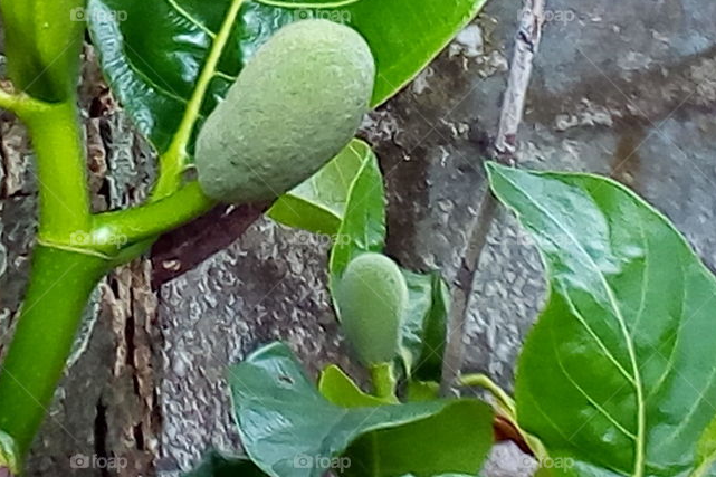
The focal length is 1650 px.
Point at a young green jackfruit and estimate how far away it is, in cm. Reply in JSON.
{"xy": [285, 113], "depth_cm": 26.7}
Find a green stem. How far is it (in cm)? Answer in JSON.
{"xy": [48, 277], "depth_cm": 30.1}
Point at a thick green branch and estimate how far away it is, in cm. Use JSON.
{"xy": [150, 218], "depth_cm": 30.1}
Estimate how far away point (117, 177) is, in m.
0.432
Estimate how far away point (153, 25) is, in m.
0.335
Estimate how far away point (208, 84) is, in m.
0.331
